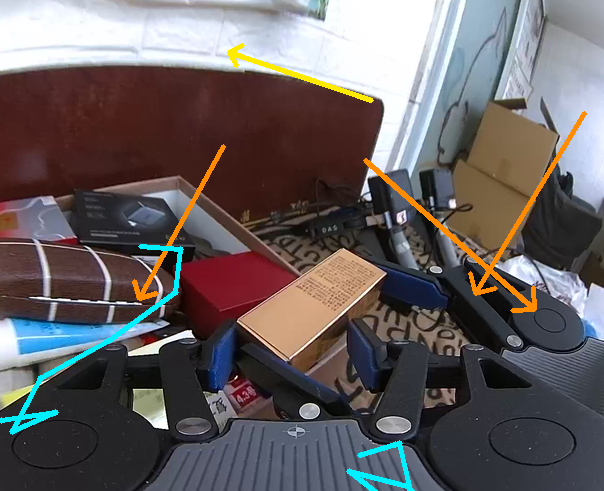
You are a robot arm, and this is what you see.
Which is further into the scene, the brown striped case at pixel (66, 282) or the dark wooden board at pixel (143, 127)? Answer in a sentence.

Between the brown striped case at pixel (66, 282) and the dark wooden board at pixel (143, 127), the object deeper in the scene is the dark wooden board.

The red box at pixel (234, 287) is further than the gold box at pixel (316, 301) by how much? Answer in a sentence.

Relative to the gold box at pixel (316, 301), the red box at pixel (234, 287) is further back by 0.094 metres.

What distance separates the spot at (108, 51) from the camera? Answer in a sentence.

By my estimate, the spot at (108, 51) is 0.263 metres from the camera.

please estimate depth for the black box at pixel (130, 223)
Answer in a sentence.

Looking through the camera, the black box at pixel (130, 223) is about 0.261 metres away.

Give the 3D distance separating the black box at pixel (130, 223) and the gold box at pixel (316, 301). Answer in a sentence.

The vector from the black box at pixel (130, 223) to the gold box at pixel (316, 301) has a length of 0.197 metres.

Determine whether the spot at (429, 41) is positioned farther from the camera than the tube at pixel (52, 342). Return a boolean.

True

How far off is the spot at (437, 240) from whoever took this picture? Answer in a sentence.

The distance from the camera to the spot at (437, 240) comes out to 0.592 metres.

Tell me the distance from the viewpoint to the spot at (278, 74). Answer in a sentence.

The picture puts the spot at (278, 74) at a depth of 0.416 metres.

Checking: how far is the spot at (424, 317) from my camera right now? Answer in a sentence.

Along the camera's viewing axis, the spot at (424, 317) is 0.451 metres out.

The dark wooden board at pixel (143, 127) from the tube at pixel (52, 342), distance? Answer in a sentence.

The dark wooden board at pixel (143, 127) and the tube at pixel (52, 342) sit about 0.250 metres from each other.

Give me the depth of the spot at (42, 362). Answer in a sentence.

The spot at (42, 362) is at a depth of 0.149 metres.

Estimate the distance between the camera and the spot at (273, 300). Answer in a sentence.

The z-distance from the camera to the spot at (273, 300) is 0.139 metres.

